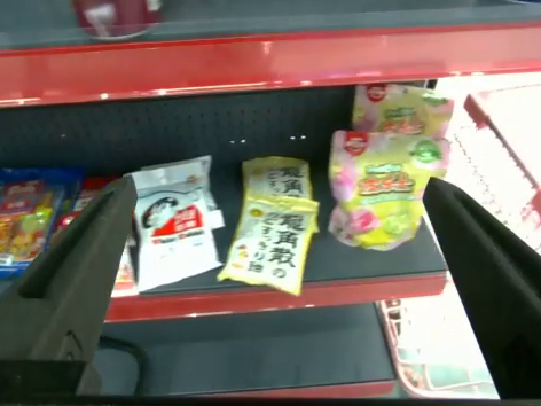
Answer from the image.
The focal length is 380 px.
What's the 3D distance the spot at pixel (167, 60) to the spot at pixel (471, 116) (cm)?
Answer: 51.0 cm.
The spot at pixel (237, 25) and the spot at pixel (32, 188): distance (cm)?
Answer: 58.7 cm.
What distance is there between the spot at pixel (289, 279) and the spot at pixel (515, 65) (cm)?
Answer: 39.2 cm.
